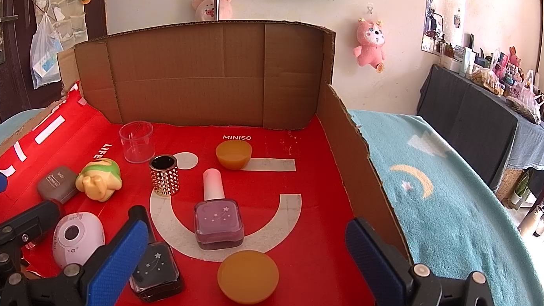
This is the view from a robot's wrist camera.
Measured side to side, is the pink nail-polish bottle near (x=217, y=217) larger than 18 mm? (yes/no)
yes
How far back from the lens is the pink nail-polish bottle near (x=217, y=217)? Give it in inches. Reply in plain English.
Seen from the camera, the pink nail-polish bottle near (x=217, y=217) lies at a depth of 6.5 in.
